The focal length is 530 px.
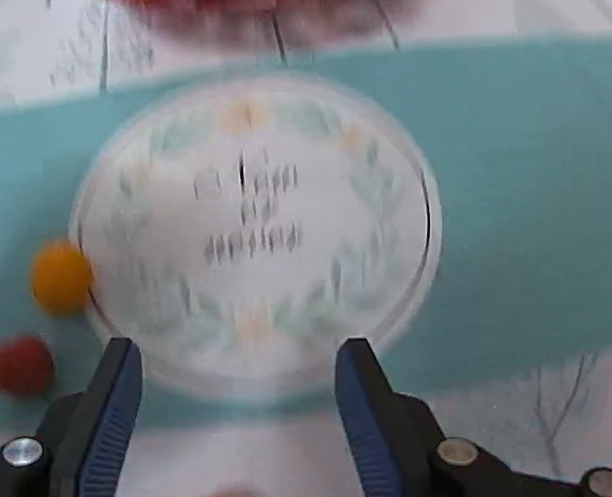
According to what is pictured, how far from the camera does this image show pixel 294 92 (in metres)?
0.324

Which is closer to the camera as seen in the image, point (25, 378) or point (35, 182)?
point (25, 378)

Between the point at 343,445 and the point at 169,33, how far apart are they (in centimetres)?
30.8

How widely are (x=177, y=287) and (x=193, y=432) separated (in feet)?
0.245

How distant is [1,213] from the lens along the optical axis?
11.22 inches

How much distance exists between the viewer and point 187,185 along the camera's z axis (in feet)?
0.954

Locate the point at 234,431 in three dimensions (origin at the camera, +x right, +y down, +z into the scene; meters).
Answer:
(-0.031, 0.083, 0.226)

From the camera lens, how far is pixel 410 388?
234mm

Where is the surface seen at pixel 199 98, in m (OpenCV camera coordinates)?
(-0.068, -0.097, 0.324)

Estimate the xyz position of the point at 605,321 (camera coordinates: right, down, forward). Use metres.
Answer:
(0.160, 0.040, 0.244)

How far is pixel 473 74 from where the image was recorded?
33.0cm

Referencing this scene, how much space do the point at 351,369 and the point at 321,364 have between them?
0.428 ft

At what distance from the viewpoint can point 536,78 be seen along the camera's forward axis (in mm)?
328

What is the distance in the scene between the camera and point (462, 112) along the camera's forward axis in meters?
0.313

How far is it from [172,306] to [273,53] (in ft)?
0.626

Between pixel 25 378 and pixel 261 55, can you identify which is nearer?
pixel 25 378

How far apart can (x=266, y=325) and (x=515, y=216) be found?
148 mm

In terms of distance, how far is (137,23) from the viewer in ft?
1.210

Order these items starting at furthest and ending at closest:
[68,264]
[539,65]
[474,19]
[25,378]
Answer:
[474,19] > [539,65] > [68,264] > [25,378]

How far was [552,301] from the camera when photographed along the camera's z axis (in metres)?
0.251

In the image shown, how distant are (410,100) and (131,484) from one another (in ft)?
0.881

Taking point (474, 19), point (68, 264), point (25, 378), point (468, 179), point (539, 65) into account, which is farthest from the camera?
point (474, 19)

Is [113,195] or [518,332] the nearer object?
[518,332]
